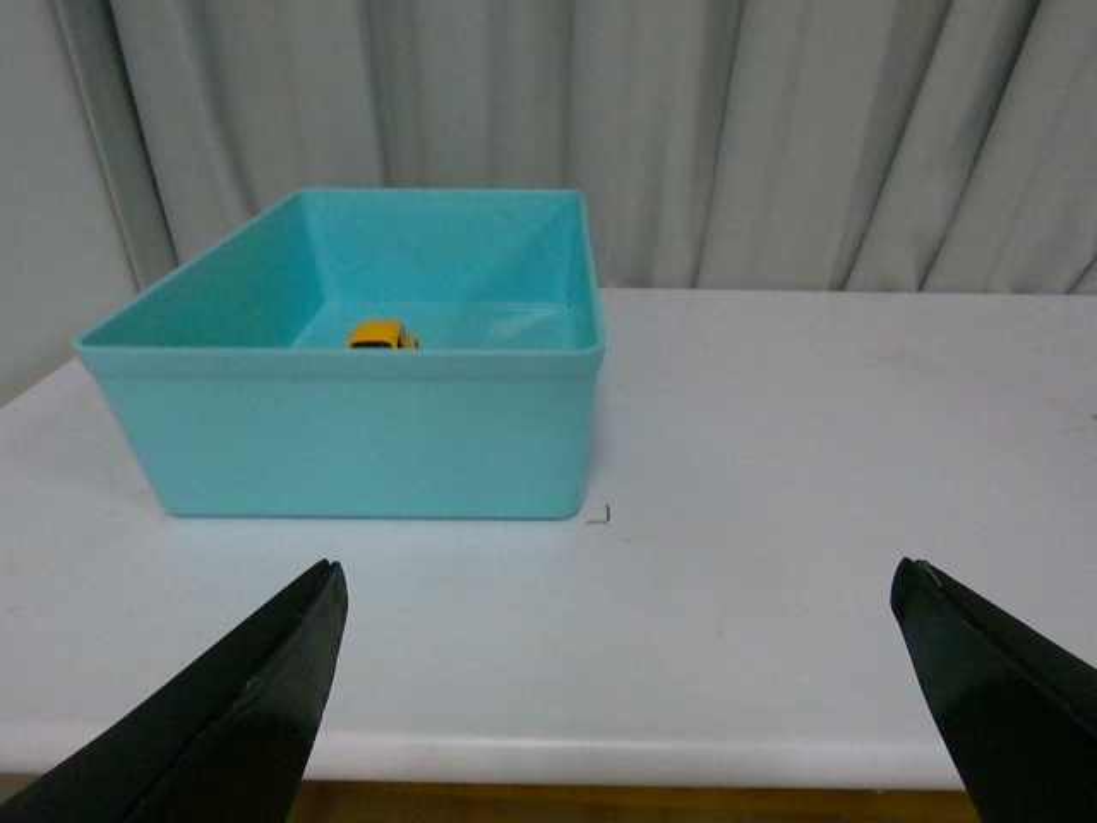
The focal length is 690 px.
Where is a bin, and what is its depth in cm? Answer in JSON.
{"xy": [377, 436], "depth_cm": 33.9}
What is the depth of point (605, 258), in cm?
64.3
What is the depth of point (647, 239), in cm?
63.5
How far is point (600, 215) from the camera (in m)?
0.621
